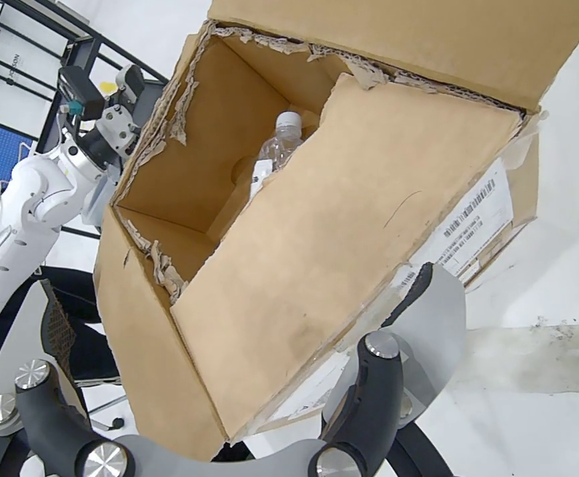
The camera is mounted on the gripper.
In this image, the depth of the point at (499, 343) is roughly 26.5 cm.
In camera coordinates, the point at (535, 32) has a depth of 14.3 cm.
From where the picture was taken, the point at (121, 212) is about 35.1 cm away.
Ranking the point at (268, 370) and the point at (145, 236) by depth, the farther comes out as the point at (145, 236).
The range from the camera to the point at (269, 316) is 20.5 cm.
